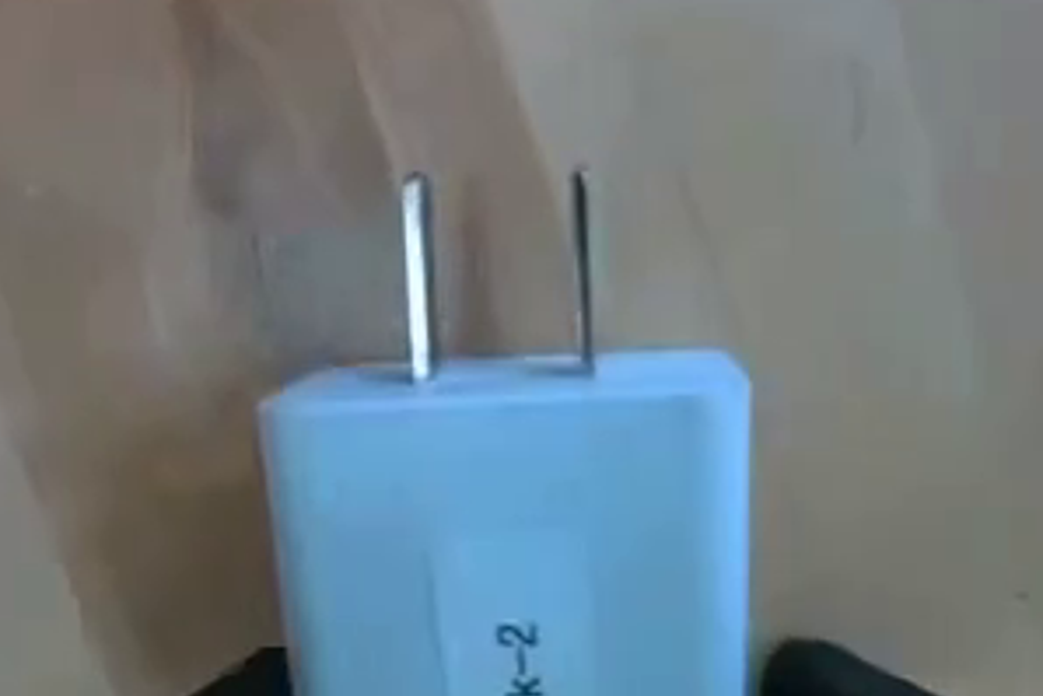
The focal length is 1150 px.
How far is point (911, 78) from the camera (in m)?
0.09
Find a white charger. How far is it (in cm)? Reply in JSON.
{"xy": [505, 491], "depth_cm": 8.1}
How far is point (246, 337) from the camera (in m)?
0.10
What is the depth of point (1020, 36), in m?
0.09
